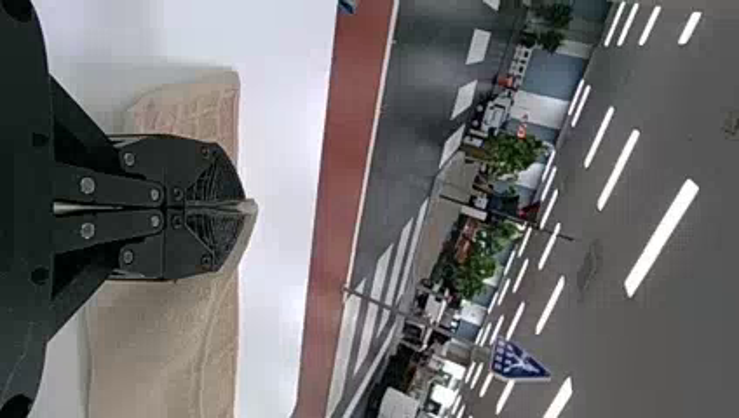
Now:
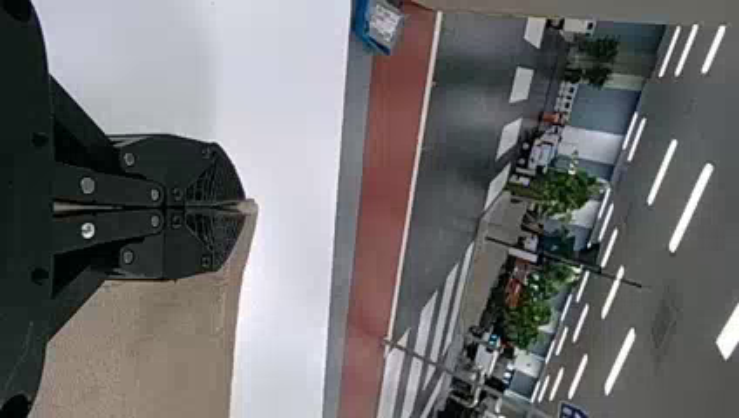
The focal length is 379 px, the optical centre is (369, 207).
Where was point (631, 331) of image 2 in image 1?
[561, 279]
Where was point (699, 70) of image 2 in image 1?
[637, 43]
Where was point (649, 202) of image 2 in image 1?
[585, 165]
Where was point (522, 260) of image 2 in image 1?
[472, 218]
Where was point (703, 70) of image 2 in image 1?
[640, 43]
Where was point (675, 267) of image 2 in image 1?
[601, 223]
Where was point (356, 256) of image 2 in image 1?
[318, 208]
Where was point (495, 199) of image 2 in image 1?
[449, 159]
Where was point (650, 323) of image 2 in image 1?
[577, 271]
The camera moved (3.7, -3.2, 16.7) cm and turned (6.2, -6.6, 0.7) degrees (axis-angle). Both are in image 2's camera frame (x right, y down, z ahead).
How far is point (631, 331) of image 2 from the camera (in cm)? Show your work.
In image 1: (561, 279)
Lens distortion: small
Corrected for the turn = (561, 279) rotated by (-6.2, 6.6, -0.7) degrees = (627, 326)
Disparity in y = 326 - 331 = -5 px, too small to triangulate
Depth by eye ~ 592.1 cm
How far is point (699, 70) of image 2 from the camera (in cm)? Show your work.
In image 1: (637, 43)
Lens distortion: small
Corrected for the turn = (637, 43) rotated by (-6.2, 6.6, -0.7) degrees = (693, 73)
Disparity in x = 693 - 699 = -6 px, too small to triangulate
Depth by eye ~ 666.9 cm
